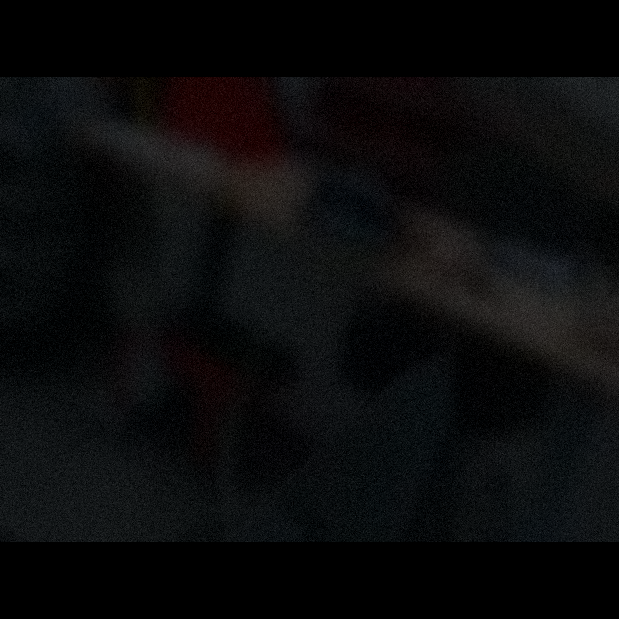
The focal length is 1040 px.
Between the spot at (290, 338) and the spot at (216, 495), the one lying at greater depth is the spot at (290, 338).
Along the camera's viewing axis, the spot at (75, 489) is nine feet out.
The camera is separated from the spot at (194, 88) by eleven feet.
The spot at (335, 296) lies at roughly twelve feet from the camera.
